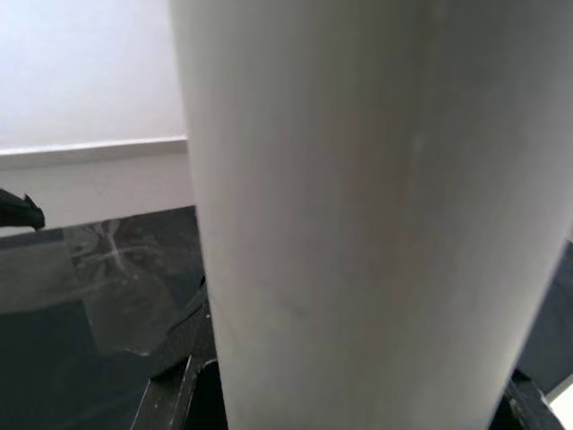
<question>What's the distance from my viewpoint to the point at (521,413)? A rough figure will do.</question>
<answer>6 centimetres</answer>
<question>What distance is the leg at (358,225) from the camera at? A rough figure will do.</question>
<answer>4 centimetres</answer>
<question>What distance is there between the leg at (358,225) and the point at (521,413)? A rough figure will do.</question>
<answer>5 centimetres</answer>
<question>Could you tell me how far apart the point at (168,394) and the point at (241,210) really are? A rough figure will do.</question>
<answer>4 centimetres</answer>
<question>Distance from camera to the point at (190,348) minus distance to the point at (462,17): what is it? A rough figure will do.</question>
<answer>3 centimetres</answer>
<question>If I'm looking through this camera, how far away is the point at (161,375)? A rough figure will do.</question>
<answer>6 centimetres</answer>
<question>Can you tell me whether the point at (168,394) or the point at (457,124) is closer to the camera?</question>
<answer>the point at (457,124)</answer>
